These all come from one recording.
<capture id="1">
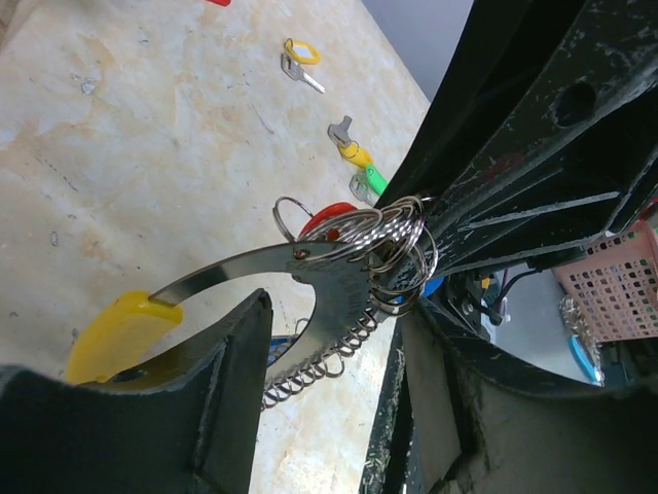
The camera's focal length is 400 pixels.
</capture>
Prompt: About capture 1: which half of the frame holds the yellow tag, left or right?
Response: left

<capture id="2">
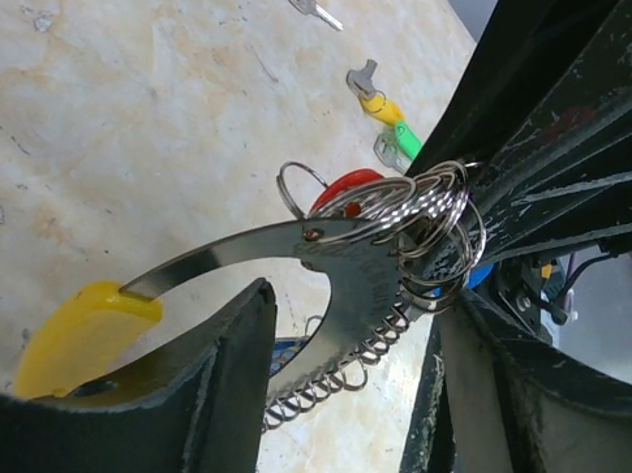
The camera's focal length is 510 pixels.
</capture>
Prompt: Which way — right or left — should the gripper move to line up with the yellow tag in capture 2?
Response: left

